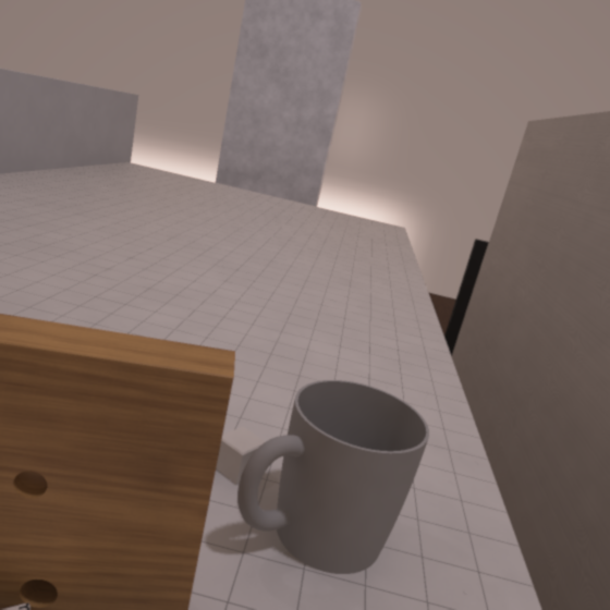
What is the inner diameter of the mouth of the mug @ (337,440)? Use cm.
7.0

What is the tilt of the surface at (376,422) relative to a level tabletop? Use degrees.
88

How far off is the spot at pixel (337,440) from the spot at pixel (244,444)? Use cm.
9.8

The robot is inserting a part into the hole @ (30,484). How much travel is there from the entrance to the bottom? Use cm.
0.5

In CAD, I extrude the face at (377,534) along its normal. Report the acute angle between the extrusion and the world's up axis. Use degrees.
84

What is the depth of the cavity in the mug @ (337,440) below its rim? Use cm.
7.5

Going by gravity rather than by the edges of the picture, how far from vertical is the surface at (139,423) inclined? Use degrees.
0

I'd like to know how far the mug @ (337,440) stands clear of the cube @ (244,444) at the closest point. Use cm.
2.7

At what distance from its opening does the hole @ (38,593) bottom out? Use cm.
1.1

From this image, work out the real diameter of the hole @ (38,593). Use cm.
1.4

